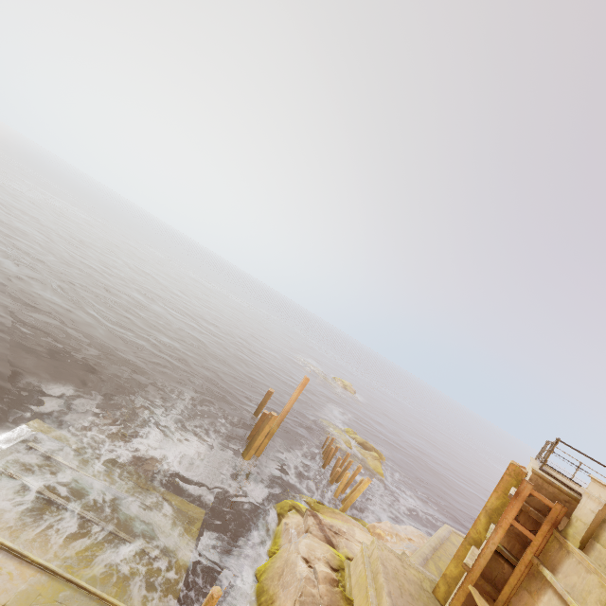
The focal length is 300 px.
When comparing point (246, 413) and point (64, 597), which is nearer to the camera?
point (64, 597)

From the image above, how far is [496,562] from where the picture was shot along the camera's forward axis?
306 inches

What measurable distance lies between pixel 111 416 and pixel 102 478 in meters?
4.33

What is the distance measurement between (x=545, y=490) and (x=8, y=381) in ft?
64.4

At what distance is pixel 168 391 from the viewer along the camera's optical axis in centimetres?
1969

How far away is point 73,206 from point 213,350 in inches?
2832

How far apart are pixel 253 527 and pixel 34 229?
43.4 m

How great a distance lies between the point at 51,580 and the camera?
6.98 meters

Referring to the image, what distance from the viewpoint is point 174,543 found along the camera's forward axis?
9578 mm

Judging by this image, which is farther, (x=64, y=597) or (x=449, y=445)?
(x=449, y=445)

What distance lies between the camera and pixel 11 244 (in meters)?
28.1

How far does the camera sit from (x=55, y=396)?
45.0ft

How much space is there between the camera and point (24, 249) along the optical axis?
94.3ft

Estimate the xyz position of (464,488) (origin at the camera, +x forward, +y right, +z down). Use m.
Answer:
(39.69, 21.15, 24.25)

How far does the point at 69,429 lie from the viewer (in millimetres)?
11773

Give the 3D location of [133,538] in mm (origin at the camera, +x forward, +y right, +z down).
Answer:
(8992, -5044, 6983)

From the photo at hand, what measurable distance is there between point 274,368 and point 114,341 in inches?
872

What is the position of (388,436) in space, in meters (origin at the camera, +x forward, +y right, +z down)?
(41.97, 11.87, 18.56)

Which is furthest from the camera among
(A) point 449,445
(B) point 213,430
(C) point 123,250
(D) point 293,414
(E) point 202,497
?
(A) point 449,445

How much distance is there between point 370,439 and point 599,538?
1234 inches

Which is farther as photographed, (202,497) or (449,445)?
(449,445)

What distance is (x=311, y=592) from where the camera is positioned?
8.87 metres

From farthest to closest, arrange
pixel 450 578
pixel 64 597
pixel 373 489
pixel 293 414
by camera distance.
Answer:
pixel 293 414 > pixel 373 489 > pixel 450 578 > pixel 64 597
